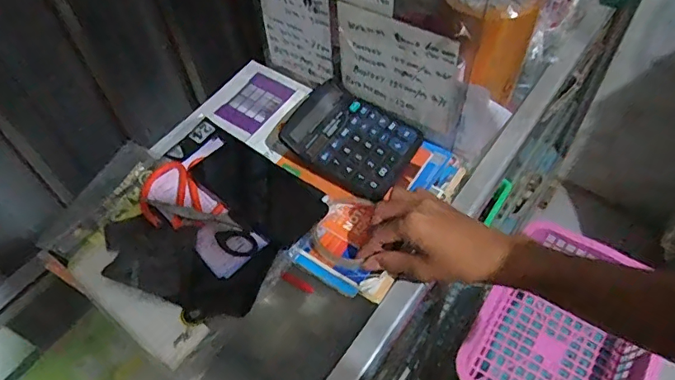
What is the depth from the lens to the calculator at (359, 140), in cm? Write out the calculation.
Edges: (295, 110), (401, 174)
True span across the view ≈ 15.2 cm
Apparent span = √((401 − 295)² + (174 − 110)²) = 124 px
Focal length ≈ 490 px
Depth = focal length × true span ÷ apparent span = 490 × 15.2 ÷ 124 = 60.1 cm
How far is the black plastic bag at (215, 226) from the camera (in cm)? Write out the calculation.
Edges: (265, 156), (156, 296)
True span across the view ≈ 20.0 cm
Apparent span = √((265 − 156)² + (296 − 156)²) = 177 px
Depth = focal length × true span ÷ apparent span = 490 × 20.0 ÷ 177 = 55.4 cm
